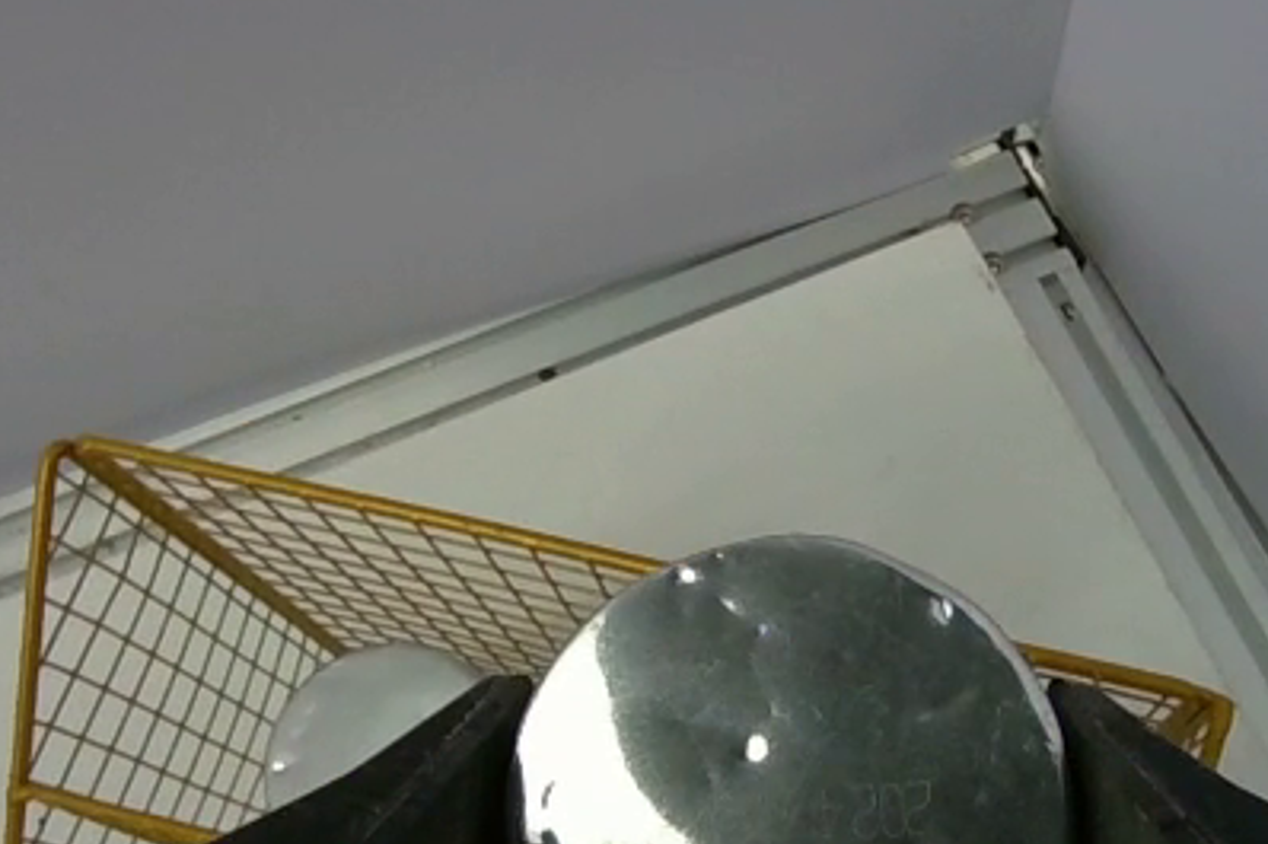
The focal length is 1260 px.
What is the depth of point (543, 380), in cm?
55.4
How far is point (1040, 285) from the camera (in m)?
0.56
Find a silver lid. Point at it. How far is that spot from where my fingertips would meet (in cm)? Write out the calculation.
Where the fingertips would meet: pixel (785, 706), depth: about 14.9 cm
Silver lid: pixel (791, 836), depth: about 11.6 cm
Forward = object depth - fingertip depth = 11.6 - 14.9 = -3.3 cm
Right of the fingertips: about 0.1 cm
Down from the fingertips: about 0.7 cm
Total distance = sqrt(forward^2 + right^2 + down^2) = sqrt((-3.3)^2 + 0.1^2 + 0.7^2) = 3.4 cm
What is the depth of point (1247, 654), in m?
0.49
